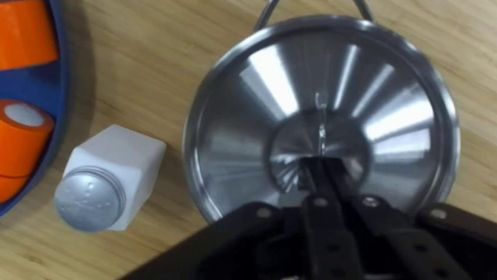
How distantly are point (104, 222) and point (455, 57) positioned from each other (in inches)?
7.72

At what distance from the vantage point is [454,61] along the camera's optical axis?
0.710 feet

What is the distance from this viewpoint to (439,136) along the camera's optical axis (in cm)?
17.9

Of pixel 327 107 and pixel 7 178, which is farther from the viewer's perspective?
pixel 7 178

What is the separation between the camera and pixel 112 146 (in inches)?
8.20

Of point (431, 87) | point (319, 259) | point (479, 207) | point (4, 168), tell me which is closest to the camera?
point (319, 259)

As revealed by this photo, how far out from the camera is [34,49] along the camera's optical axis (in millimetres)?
204

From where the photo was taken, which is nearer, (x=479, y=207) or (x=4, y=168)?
(x=4, y=168)

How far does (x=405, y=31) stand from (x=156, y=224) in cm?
18.7

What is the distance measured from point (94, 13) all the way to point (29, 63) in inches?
1.68

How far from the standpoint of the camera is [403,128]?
0.590 feet

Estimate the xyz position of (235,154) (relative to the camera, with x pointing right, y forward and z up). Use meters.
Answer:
(-0.006, 0.190, -0.007)

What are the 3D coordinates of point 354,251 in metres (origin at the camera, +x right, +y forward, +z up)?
(0.025, 0.096, -0.026)

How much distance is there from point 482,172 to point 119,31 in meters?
0.220

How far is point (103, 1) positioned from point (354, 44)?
5.28 inches

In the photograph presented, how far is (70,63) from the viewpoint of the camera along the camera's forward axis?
0.755 ft

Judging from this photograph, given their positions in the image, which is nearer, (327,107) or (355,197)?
(355,197)

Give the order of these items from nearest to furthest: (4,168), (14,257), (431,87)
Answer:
(431,87) < (4,168) < (14,257)

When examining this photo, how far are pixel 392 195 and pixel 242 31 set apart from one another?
112 mm

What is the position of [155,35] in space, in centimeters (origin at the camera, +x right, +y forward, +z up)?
(-5.1, 22.2, 5.7)

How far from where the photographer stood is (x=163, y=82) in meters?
0.231

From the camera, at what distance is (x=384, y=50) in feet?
0.571

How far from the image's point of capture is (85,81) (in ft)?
0.765
